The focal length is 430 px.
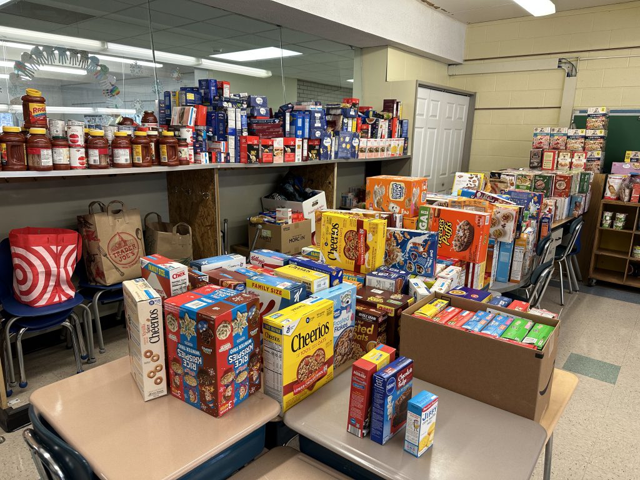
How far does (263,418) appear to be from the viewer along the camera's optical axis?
139 centimetres

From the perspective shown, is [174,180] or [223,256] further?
[174,180]

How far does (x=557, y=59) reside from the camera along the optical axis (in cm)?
600

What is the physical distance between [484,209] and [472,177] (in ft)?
4.36

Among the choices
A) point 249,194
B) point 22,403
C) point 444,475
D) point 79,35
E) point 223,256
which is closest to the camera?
point 444,475

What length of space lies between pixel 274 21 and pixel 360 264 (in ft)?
10.5

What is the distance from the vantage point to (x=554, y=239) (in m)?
4.16

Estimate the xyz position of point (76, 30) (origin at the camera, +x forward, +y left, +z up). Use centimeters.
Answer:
(314, 176, 152)

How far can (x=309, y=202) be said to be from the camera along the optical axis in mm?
4332

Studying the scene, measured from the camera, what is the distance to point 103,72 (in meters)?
3.31

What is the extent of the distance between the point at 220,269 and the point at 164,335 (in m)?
0.48

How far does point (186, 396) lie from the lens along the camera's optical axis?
1.45m

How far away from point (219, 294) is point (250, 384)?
32 cm

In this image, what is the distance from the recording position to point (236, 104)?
3.58 meters

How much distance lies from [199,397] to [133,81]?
2.95m

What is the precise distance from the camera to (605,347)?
368cm

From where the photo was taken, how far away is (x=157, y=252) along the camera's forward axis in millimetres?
3305

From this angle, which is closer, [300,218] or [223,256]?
[223,256]

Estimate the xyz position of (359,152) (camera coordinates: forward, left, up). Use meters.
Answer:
(4.81, -0.44, 0.97)

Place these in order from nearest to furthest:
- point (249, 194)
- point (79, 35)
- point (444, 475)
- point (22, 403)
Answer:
1. point (444, 475)
2. point (22, 403)
3. point (79, 35)
4. point (249, 194)

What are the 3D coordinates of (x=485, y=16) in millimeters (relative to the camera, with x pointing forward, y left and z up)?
(6121, -2340, 3151)

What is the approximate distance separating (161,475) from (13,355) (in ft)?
8.92
